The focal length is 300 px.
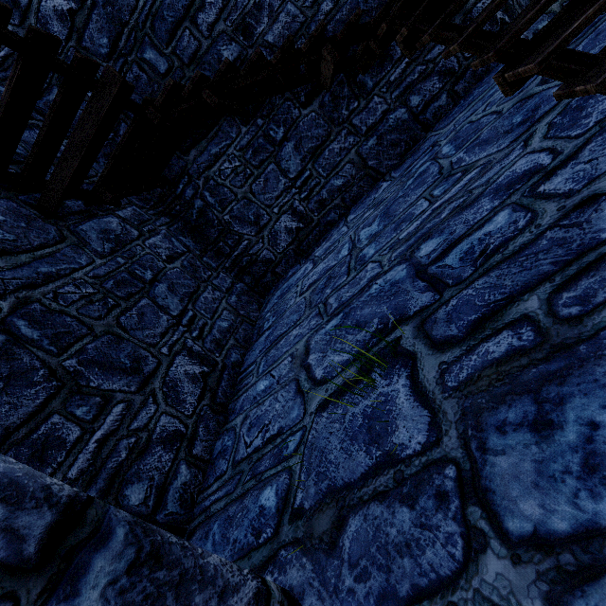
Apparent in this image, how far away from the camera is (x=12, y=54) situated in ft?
17.2

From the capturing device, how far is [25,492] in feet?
3.38

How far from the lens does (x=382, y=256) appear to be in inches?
137

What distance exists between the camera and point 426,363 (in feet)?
6.20

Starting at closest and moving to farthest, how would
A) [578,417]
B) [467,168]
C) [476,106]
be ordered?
[578,417]
[467,168]
[476,106]

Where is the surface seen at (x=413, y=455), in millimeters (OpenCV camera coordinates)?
(562, 779, 1544)

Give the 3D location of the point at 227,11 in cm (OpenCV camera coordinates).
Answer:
(-121, -468, 488)

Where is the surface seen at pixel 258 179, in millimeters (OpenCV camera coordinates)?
(-895, -2458, 6027)

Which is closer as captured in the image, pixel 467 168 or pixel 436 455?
pixel 436 455

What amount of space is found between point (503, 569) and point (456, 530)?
19 centimetres

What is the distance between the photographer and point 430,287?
2379 millimetres

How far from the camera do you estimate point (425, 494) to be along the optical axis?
4.50ft

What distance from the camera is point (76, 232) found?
415 centimetres

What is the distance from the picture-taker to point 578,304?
1413 millimetres

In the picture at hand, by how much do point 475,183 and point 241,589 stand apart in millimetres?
3477

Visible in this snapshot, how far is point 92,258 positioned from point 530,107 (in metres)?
5.41

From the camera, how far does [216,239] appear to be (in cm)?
656

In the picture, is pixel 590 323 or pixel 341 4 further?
pixel 341 4

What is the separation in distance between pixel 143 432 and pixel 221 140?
16.8 ft

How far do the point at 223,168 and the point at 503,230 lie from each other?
17.3ft

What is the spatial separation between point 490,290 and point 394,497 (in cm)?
132

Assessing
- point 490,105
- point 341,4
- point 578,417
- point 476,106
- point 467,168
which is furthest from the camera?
point 341,4

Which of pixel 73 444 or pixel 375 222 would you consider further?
pixel 375 222
